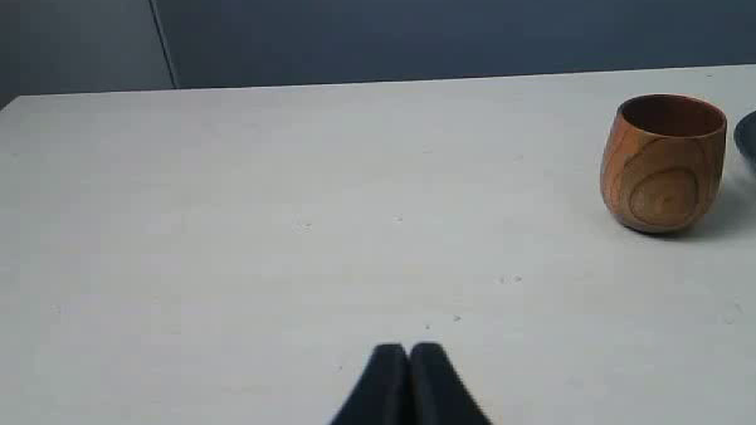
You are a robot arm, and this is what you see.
remaining TCP advance to the cup seen at (663, 154)? 27.3 centimetres
Is the cup seen at (663, 154) on the gripper's right or left side? right
